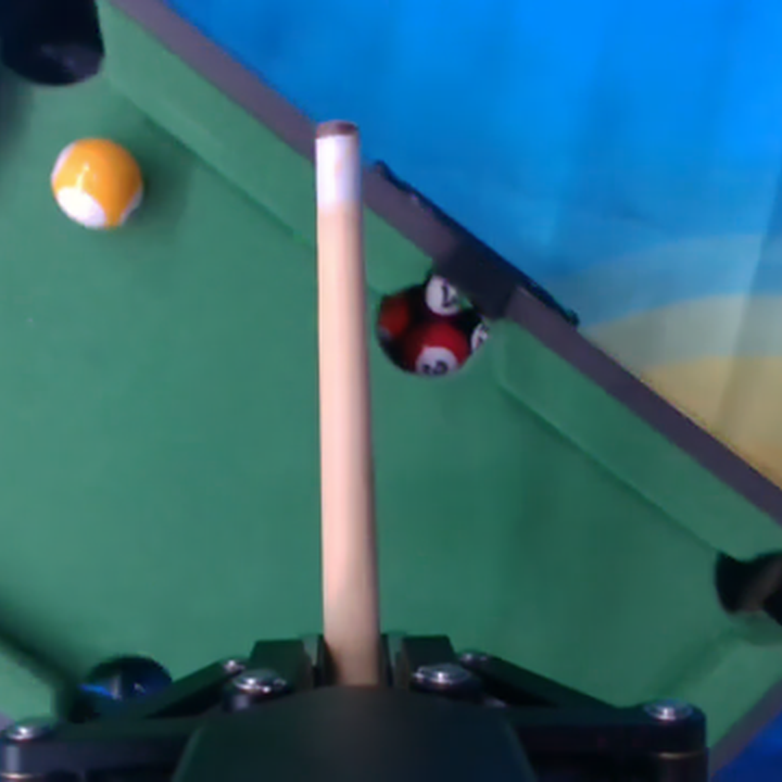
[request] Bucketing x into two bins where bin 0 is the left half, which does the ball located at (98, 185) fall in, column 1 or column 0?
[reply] column 0
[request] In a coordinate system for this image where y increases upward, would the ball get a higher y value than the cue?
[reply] yes
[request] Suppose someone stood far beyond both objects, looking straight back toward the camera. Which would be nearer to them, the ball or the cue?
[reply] the ball
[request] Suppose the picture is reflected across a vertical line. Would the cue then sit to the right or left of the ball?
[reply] left
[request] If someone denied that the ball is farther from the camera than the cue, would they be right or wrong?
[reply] wrong
